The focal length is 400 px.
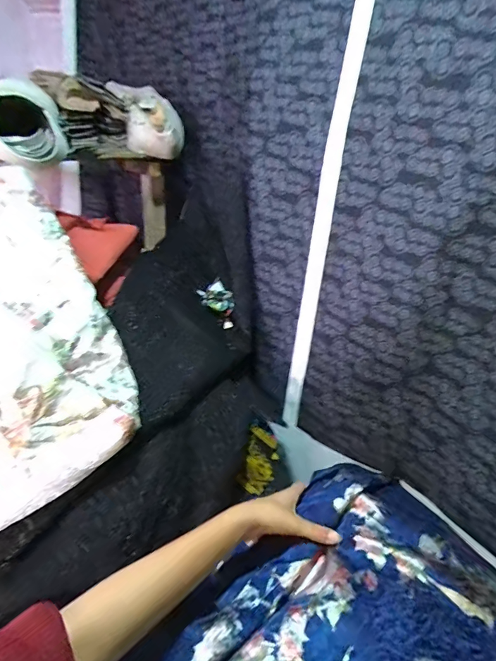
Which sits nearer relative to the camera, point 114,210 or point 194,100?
point 194,100

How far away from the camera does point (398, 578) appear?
433 mm

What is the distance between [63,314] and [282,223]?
0.388 meters

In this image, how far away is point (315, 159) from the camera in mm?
631

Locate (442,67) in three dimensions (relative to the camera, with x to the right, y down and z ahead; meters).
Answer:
(0.233, -0.315, 0.483)

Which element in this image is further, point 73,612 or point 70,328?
point 70,328

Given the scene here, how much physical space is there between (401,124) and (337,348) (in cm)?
34.8

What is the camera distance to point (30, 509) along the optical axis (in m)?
0.446

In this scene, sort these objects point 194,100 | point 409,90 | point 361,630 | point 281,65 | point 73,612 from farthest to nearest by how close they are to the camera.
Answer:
1. point 194,100
2. point 281,65
3. point 409,90
4. point 361,630
5. point 73,612

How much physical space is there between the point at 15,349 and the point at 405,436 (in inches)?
23.80

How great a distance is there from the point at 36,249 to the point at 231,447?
38.9 centimetres

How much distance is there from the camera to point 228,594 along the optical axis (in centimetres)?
46.2

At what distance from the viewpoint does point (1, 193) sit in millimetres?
575

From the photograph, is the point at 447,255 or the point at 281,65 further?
the point at 281,65

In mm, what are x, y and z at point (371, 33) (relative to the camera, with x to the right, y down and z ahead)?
(163, -392, 533)

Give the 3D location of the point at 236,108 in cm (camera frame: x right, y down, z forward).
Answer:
(-2.2, -41.8, 76.2)

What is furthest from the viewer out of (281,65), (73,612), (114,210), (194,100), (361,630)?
(114,210)

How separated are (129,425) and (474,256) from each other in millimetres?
485

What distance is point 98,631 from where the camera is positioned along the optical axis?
0.337 m

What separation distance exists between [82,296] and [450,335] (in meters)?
0.522

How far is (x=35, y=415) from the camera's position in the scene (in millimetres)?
439

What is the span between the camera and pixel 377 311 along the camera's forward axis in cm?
63.3

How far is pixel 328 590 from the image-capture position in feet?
1.364
